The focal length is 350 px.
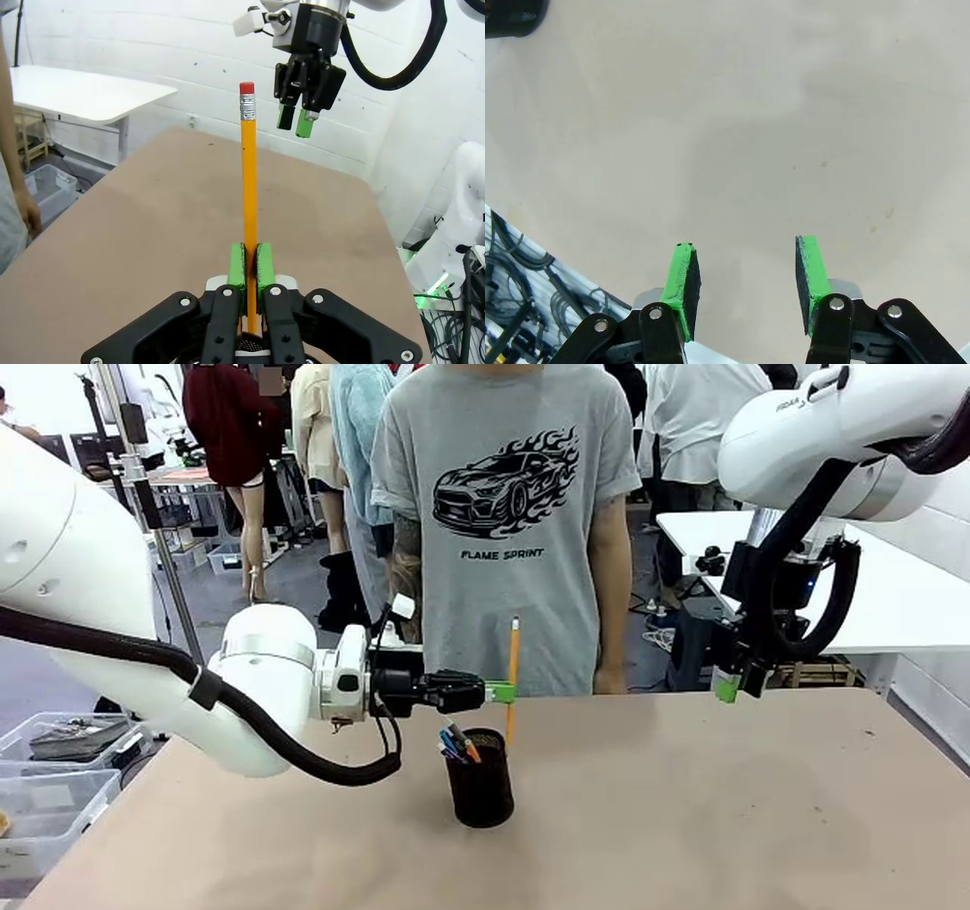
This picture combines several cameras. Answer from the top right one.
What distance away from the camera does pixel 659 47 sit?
0.952ft

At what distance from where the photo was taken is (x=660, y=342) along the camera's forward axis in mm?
92

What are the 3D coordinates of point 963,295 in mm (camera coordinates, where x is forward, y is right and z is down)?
(315, 263, 128)

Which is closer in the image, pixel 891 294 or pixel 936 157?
pixel 936 157

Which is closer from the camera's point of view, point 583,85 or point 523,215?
point 583,85

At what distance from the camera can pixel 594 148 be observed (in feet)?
1.14

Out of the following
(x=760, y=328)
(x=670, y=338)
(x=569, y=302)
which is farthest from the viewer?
(x=569, y=302)

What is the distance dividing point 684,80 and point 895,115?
0.18 metres

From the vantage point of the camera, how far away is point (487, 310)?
2.281ft

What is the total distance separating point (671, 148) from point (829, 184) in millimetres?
150

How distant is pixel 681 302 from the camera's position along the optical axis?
0.11 meters

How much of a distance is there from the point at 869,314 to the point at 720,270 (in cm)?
28.4

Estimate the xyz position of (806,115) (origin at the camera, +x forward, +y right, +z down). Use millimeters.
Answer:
(286, 65, -56)

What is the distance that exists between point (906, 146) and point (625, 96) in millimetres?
260

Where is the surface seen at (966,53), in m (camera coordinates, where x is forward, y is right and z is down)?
(0.229, 0.197, -0.107)

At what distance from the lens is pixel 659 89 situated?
306mm

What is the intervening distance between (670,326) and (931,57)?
0.27m

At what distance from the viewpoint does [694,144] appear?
0.32m

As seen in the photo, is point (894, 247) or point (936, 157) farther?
point (894, 247)

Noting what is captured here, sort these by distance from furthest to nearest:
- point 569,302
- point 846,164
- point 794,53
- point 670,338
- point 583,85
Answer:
1. point 569,302
2. point 583,85
3. point 846,164
4. point 794,53
5. point 670,338

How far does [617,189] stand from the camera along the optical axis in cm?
36.0

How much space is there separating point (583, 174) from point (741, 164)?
6.96 inches

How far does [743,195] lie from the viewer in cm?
32.8
